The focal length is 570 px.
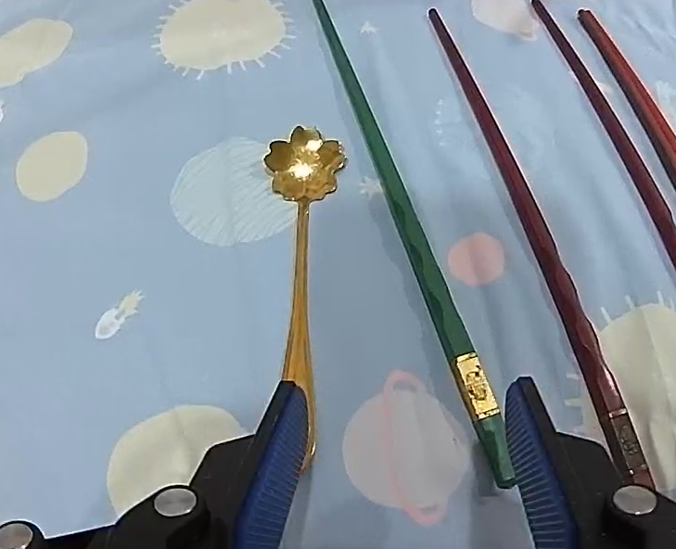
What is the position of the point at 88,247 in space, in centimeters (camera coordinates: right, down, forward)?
(-8.8, -0.9, 18.8)

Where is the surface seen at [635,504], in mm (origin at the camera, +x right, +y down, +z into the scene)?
(43, 35, 71)

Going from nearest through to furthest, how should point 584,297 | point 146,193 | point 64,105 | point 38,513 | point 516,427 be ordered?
point 516,427 → point 38,513 → point 584,297 → point 146,193 → point 64,105

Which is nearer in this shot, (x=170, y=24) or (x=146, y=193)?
(x=146, y=193)

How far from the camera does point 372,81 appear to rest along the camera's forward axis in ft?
0.74

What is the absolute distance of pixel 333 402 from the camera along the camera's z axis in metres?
0.16

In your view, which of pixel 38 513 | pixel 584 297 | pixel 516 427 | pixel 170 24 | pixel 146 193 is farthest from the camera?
pixel 170 24

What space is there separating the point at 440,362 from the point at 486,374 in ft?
0.05

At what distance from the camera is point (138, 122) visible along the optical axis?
0.22 meters

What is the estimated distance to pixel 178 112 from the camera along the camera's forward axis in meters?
0.22

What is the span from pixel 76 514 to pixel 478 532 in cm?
11.2

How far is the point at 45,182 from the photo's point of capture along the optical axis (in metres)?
0.20

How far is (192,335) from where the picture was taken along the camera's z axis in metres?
0.17

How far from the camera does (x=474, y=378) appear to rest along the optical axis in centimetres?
15.8

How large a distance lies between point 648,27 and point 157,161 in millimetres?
251

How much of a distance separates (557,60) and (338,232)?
0.14 meters

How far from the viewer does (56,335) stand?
0.559 feet

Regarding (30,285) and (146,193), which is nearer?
(30,285)

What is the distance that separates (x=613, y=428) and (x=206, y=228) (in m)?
0.14

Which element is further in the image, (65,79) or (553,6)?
(553,6)

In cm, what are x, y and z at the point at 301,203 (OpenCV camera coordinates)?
(-1.3, -2.4, 19.6)

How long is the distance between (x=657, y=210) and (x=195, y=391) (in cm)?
17.2

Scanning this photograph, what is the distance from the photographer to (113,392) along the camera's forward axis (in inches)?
6.35
